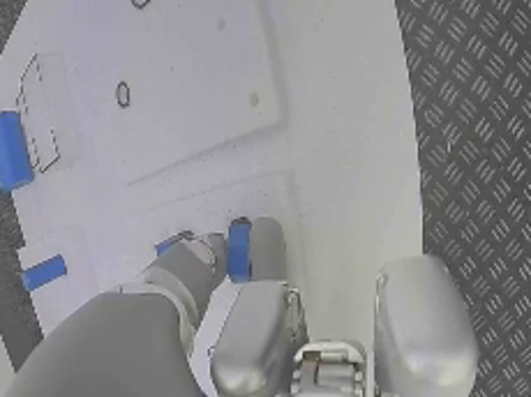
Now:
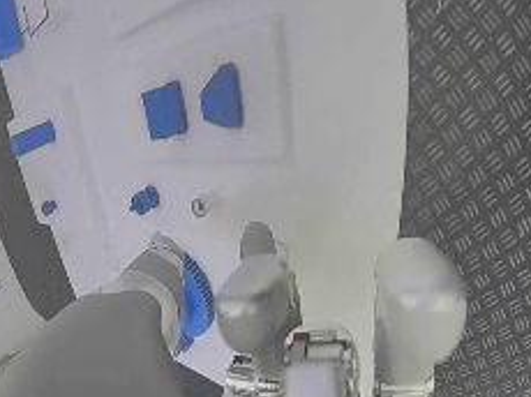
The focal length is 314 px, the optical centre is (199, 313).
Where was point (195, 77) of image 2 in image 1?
[207, 229]
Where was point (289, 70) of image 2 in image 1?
[303, 222]
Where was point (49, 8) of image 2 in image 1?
[59, 148]
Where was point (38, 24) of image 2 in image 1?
[48, 163]
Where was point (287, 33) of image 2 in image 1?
[299, 185]
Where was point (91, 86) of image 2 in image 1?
[102, 228]
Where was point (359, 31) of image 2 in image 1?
[370, 178]
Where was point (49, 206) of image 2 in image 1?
hidden
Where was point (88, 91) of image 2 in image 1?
[99, 233]
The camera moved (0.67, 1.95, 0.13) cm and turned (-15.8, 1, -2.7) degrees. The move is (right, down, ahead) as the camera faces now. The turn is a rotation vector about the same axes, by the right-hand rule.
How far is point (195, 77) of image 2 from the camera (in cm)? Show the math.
In image 1: (207, 229)
Lens distortion: too large to triangulate
Estimated depth ≈ 14.2 cm
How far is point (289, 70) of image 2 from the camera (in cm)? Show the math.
In image 1: (303, 222)
Lens distortion: too large to triangulate
Estimated depth ≈ 11.7 cm
